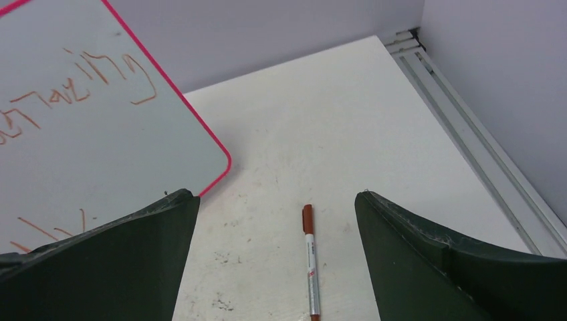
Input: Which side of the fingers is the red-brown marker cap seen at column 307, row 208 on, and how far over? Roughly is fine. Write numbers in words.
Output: Right by four centimetres.
